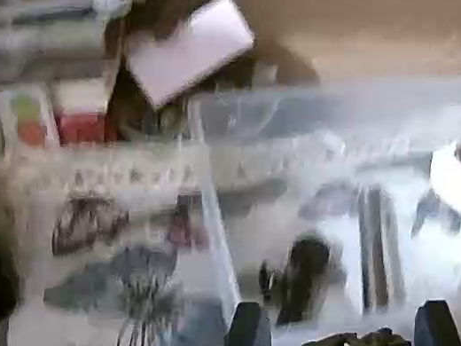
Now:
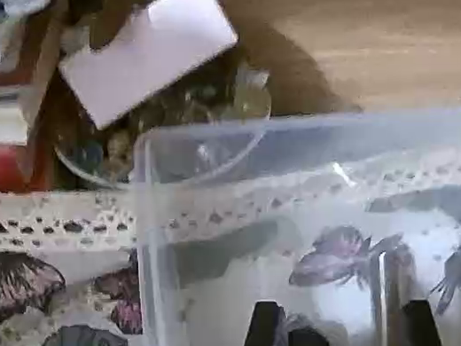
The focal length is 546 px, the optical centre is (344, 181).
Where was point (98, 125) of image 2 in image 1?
[154, 105]
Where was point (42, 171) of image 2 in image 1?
[109, 139]
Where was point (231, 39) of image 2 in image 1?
[251, 41]
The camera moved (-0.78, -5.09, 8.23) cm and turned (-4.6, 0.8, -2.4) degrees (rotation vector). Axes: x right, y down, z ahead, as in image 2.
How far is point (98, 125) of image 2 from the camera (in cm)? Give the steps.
In image 1: (154, 105)
Lens distortion: too large to triangulate
Depth ≈ 21.5 cm
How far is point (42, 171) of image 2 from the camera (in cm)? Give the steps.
In image 1: (109, 139)
Lens distortion: too large to triangulate
Depth ≈ 20.3 cm
